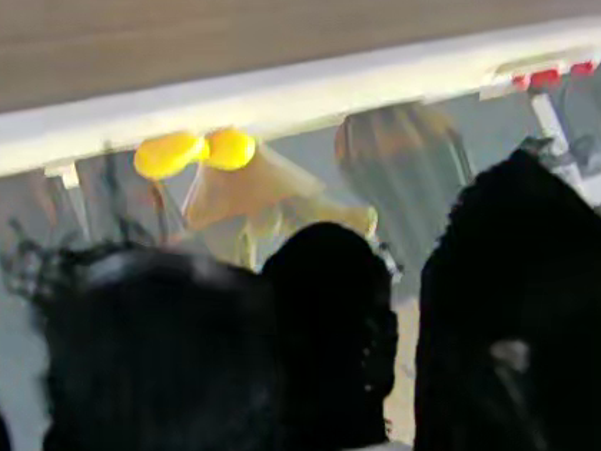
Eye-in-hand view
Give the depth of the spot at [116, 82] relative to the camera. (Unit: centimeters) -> about 40.9 cm
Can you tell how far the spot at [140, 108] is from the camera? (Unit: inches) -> about 18.0 in
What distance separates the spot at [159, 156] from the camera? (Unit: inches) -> about 19.2 in
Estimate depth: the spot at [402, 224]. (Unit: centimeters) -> about 63.3 cm
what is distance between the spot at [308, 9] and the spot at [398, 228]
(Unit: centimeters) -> about 25.5 cm
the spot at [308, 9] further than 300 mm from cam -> yes
